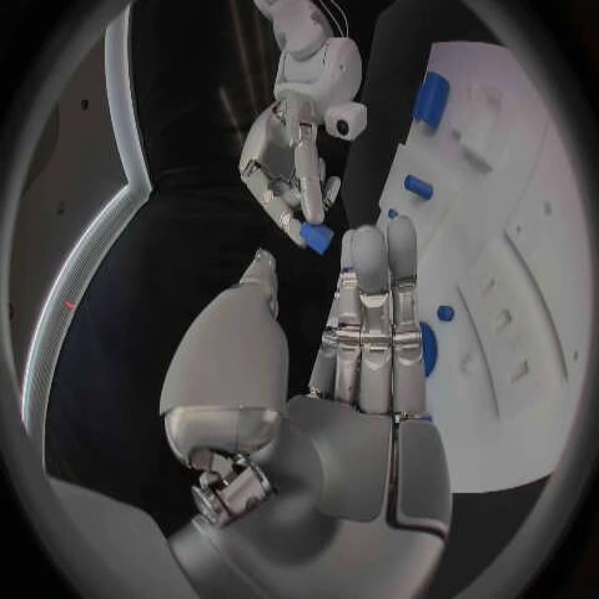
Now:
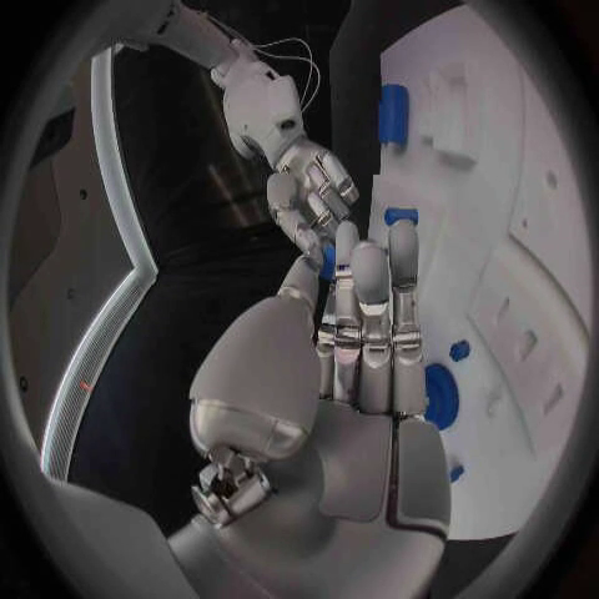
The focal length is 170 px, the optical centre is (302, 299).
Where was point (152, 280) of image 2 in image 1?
[145, 198]
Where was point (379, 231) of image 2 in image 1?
[397, 193]
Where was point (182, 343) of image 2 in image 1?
[172, 265]
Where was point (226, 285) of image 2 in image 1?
[222, 212]
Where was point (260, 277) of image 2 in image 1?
[257, 211]
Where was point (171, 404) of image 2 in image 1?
[156, 326]
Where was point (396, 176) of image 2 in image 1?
[420, 151]
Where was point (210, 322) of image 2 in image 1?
[202, 247]
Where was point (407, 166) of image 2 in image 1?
[432, 147]
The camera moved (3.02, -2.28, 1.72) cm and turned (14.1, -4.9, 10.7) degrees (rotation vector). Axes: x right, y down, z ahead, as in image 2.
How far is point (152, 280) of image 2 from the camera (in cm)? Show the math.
Match in image 1: (145, 198)
Lens distortion: too large to triangulate
Estimated depth ≈ 129.7 cm
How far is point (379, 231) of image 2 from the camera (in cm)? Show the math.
Match in image 1: (397, 193)
Lens distortion: too large to triangulate
Estimated depth ≈ 25.6 cm
